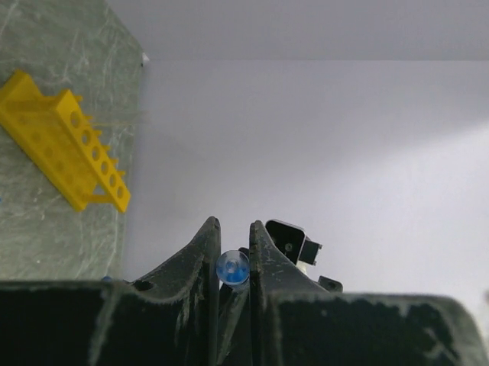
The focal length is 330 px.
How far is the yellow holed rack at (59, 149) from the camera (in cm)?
47.0
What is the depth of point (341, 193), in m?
0.776
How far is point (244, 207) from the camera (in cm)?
79.5
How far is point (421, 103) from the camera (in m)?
0.786
